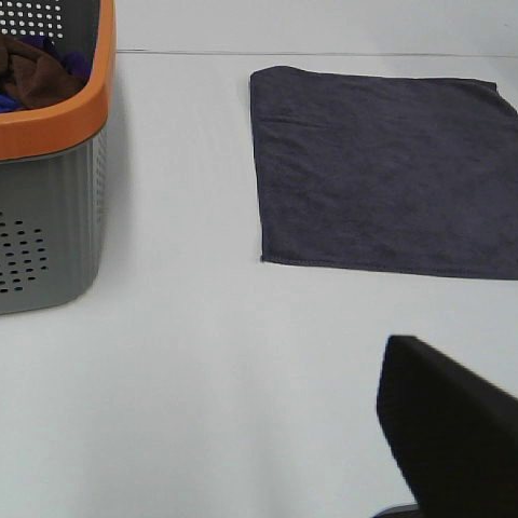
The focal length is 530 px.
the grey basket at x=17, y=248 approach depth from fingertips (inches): 9.0
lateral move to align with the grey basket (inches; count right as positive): -4.2
